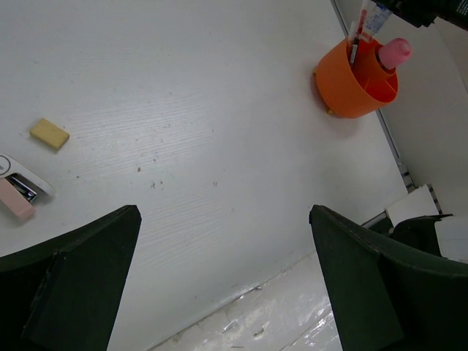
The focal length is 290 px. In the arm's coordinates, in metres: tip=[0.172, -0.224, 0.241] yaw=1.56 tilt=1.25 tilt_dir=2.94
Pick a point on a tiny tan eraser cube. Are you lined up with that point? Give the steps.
Tiny tan eraser cube: at (44, 131)
Spot straight below the gripper: (138, 245)
Gap right in the image: about -0.115 m
Gap up in the image: about 0.118 m
Image right, in the arm's axes = (cos(yaw), sin(yaw)) = (cos(1.56), sin(1.56)) = (0.011, 1.000)
Image up, in the arm's axes = (-sin(yaw), cos(yaw)) = (-1.000, 0.011)
Move = gap right * image right + gap up * image up = -0.115 * (0.011, 1.000) + 0.118 * (-1.000, 0.011) = (-0.119, -0.114) m
New position = tip + move = (0.172, -0.224) + (-0.119, -0.114) = (0.053, -0.338) m
Distance to move = sqrt((-0.119)^2 + (-0.114)^2) = 0.165 m
Lined up (within 0.02 m)? 0.165 >= 0.02, so no
